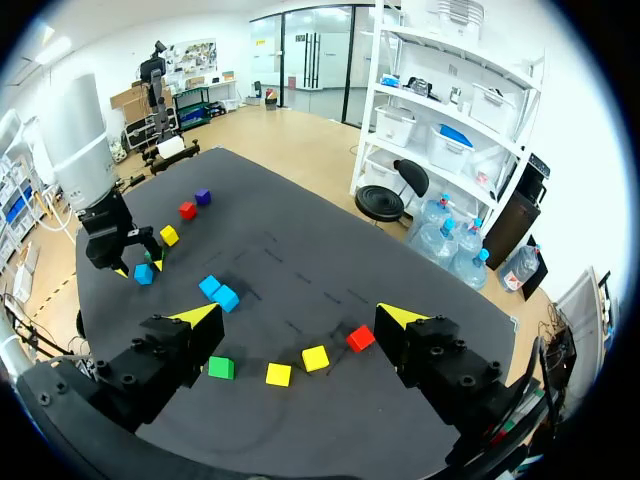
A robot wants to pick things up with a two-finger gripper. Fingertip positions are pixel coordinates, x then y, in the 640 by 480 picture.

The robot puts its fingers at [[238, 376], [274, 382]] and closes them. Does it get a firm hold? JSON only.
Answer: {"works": false, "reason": "finger_hits_object"}

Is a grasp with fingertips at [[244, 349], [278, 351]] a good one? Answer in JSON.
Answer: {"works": false, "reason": "misses"}

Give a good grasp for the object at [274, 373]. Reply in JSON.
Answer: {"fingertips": [[261, 374], [297, 377]]}

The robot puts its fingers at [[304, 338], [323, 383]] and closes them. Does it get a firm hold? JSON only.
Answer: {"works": true}

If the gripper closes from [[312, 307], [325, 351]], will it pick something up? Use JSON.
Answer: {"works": false, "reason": "finger_hits_object"}

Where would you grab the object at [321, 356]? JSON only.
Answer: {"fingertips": [[296, 364], [331, 356]]}

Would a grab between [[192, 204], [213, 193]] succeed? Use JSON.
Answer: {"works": true}

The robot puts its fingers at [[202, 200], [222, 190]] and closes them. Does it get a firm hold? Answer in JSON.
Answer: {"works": false, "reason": "finger_hits_object"}

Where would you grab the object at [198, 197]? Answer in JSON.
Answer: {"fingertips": [[193, 203], [214, 195]]}

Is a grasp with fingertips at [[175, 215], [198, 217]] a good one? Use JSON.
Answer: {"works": true}

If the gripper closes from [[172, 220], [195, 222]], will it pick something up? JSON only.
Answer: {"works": false, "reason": "misses"}

